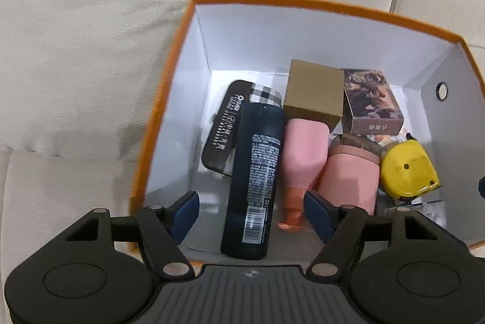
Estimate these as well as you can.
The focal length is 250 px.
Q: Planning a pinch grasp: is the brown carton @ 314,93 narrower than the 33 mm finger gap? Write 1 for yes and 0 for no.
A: 0
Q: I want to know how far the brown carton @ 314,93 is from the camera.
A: roughly 237 mm
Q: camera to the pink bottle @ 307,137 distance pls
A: roughly 222 mm
